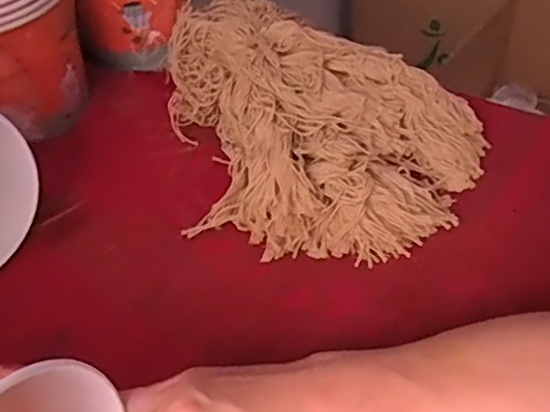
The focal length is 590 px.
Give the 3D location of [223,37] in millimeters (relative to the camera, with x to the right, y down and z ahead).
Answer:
(-51, -168, 585)

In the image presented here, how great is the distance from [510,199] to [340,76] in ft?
0.622

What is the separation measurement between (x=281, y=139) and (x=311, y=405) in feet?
0.799

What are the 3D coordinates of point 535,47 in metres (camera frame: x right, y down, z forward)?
(0.495, -0.301, 1.104)

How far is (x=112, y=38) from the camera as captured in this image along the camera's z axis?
65.6 cm

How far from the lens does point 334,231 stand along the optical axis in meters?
0.488

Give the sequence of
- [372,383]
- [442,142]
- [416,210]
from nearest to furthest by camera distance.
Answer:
1. [372,383]
2. [416,210]
3. [442,142]

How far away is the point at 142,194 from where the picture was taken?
0.548 m

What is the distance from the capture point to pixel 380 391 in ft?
1.090

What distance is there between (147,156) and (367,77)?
22.8 cm

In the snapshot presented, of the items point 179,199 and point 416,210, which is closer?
point 416,210

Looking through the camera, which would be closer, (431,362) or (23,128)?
(431,362)

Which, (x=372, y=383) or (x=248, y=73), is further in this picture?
(x=248, y=73)

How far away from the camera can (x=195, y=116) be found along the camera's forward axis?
0.610 metres

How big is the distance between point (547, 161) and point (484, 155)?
0.196 feet

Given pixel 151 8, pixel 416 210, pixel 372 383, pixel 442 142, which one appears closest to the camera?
pixel 372 383

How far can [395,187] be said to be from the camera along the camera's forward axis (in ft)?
1.619

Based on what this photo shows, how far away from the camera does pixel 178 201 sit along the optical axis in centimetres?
54.1

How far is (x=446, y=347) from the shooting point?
1.164 feet

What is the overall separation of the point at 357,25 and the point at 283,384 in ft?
5.663

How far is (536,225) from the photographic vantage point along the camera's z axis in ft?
1.623

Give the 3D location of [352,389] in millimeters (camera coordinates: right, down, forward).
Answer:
(44, 104, 331)

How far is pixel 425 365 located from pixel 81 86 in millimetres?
465
